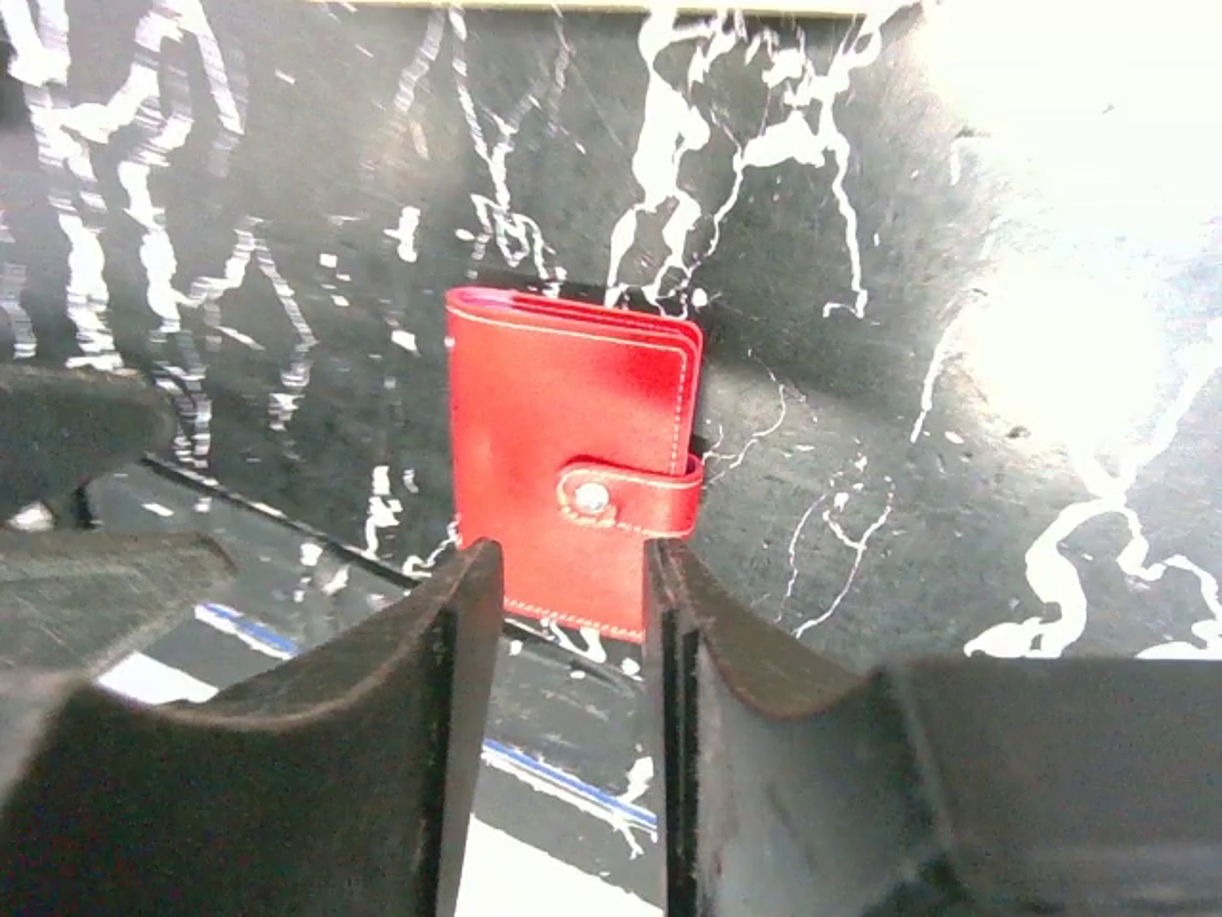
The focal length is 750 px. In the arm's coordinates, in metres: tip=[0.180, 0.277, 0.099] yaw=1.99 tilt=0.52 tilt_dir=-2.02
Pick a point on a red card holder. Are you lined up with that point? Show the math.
Red card holder: at (569, 392)
Where the gripper would land: (662, 417)
Offset right in the picture ~ -0.028 m
Offset up in the picture ~ 0.004 m
Picture right, in the arm's axes = (cos(yaw), sin(yaw)) = (cos(1.99), sin(1.99)) = (-0.407, 0.913)
Picture up, in the arm's axes = (-sin(yaw), cos(yaw)) = (-0.913, -0.407)
Move = offset right * picture right + offset up * picture up = -0.028 * (-0.407, 0.913) + 0.004 * (-0.913, -0.407) = (0.008, -0.027) m
Target = tip + move = (0.180, 0.277) + (0.008, -0.027) = (0.188, 0.250) m
Distance to move = sqrt(0.008**2 + (-0.027)**2) = 0.028 m
Lined up (within 0.02 m)? 0.028 >= 0.02, so no
